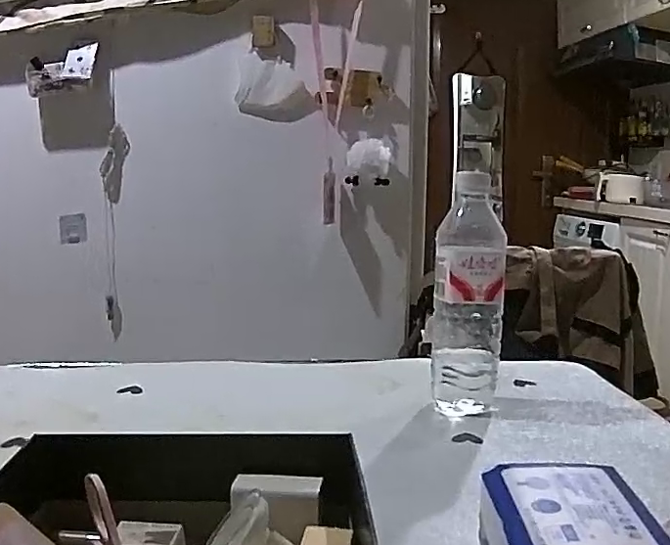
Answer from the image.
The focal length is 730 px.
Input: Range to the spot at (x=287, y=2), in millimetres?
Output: 1328
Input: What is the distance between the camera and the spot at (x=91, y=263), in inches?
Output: 54.3
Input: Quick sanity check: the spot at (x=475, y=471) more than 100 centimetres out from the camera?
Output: Nope.
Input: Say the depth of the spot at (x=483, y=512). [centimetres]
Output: 39.0
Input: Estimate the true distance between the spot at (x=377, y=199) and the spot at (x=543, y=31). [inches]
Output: 98.4
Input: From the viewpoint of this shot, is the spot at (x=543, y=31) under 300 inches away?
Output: Yep.
